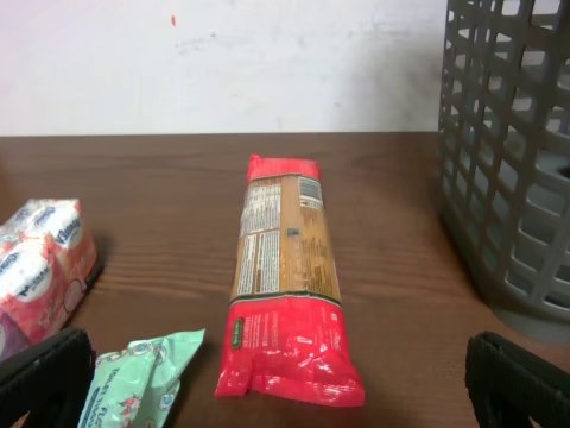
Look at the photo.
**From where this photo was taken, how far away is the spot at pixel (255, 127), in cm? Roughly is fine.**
62

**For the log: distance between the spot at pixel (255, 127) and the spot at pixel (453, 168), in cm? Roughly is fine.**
35

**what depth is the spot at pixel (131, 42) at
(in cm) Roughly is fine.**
55

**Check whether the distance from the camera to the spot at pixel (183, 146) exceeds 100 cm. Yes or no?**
No

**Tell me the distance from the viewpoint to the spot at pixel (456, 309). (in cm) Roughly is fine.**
31

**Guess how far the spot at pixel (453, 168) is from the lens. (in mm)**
347

